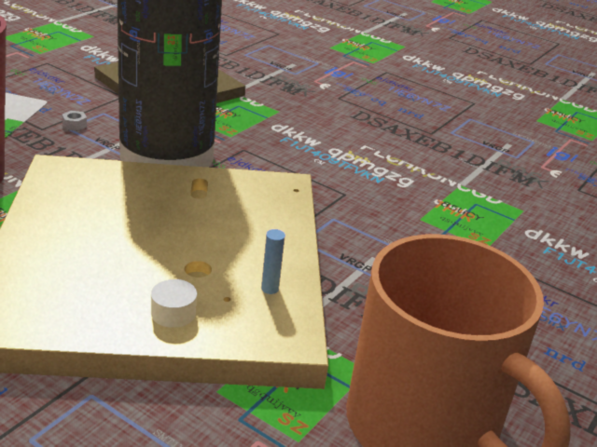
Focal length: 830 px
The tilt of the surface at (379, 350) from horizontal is 90°.
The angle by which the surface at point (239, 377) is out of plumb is 0°.
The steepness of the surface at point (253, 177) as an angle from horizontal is 0°.
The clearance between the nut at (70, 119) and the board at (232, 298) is 6.8 centimeters.
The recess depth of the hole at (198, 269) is 0.8 centimeters.
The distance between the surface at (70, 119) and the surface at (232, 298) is 24.6 centimeters.
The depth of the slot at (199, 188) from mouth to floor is 0.9 centimeters.
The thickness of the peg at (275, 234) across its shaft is 1.0 centimeters.
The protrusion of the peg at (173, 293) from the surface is 1.3 centimeters.
